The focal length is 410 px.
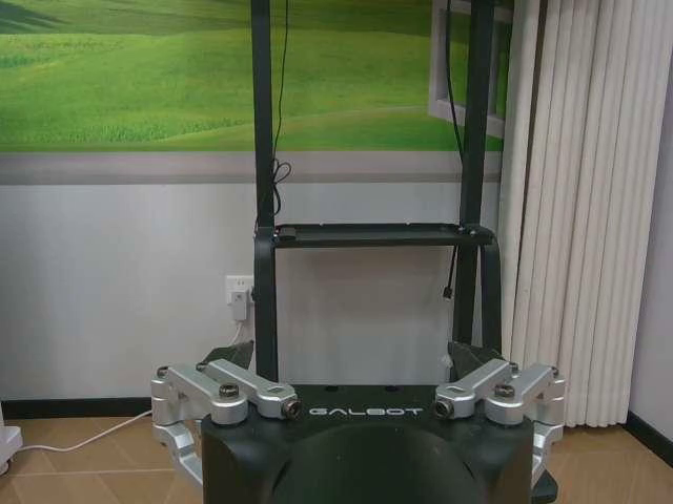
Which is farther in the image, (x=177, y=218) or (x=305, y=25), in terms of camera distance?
(x=177, y=218)

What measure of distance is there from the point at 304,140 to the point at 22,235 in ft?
2.65

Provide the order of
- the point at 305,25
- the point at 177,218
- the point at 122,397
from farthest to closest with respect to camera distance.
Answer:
the point at 122,397 > the point at 177,218 > the point at 305,25

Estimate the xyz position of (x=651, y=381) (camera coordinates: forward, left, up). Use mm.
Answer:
(1090, -851, -340)

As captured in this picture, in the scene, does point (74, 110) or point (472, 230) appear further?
point (74, 110)

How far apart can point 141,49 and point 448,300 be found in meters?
1.07

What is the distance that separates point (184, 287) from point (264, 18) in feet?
2.37

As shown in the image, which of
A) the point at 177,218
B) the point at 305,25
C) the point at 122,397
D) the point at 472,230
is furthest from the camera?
the point at 122,397

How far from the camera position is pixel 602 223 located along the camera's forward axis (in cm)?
103.7

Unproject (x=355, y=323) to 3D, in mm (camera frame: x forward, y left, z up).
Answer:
(1214, -69, -204)

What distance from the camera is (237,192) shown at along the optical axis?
3.671 feet

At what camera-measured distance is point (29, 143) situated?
3.482ft

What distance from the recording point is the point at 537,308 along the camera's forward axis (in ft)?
3.51

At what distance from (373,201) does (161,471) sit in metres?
0.88

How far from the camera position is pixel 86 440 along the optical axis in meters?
1.12

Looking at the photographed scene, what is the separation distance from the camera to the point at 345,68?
1069mm

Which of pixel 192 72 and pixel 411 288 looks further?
pixel 411 288

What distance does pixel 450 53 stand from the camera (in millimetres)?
1070

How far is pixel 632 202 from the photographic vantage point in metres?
1.03

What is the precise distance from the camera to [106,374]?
3.957 feet

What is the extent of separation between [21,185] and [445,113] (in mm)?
1145

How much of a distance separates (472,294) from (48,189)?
1.16m

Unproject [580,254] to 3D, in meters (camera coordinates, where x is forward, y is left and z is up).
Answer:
(1.052, -0.639, 0.000)
